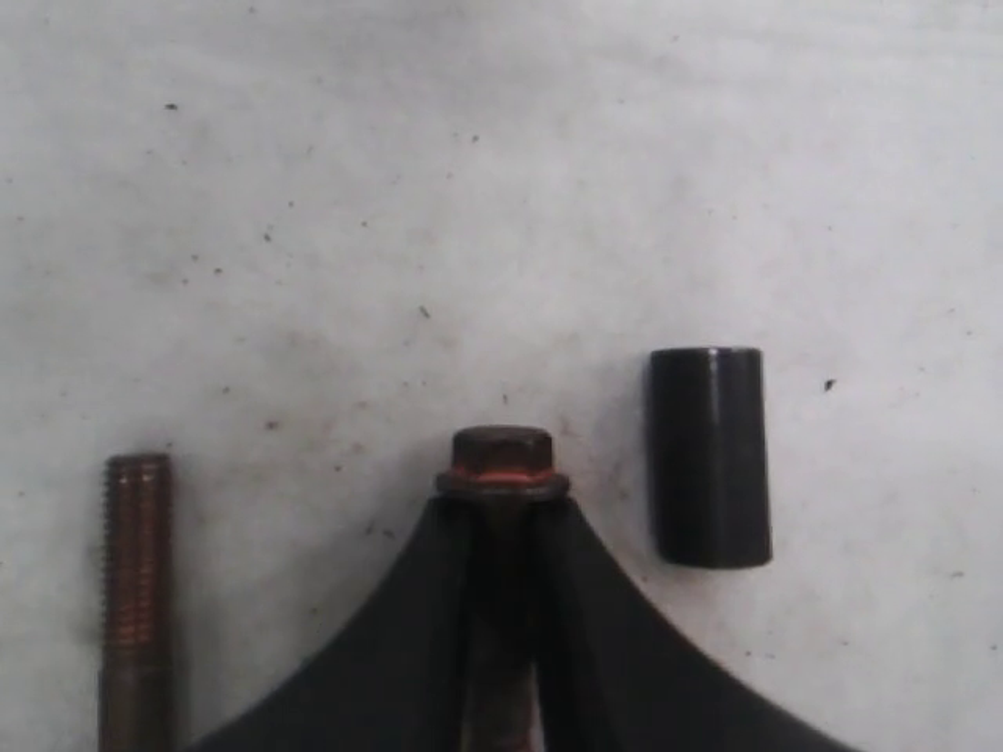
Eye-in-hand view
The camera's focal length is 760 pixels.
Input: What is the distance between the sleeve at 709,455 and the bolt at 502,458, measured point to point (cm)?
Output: The sleeve at 709,455 and the bolt at 502,458 sit about 3.3 centimetres from each other.
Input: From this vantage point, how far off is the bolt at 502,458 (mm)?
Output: The bolt at 502,458 lies at roughly 110 millimetres from the camera.
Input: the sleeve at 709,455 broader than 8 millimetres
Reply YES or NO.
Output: YES
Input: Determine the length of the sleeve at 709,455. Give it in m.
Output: Lengthwise, the sleeve at 709,455 comes in at around 0.034 metres.
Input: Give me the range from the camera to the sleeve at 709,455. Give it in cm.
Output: The sleeve at 709,455 sits 11.8 centimetres from the camera.
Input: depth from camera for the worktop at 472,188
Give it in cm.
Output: The worktop at 472,188 lies at roughly 12.7 centimetres from the camera.
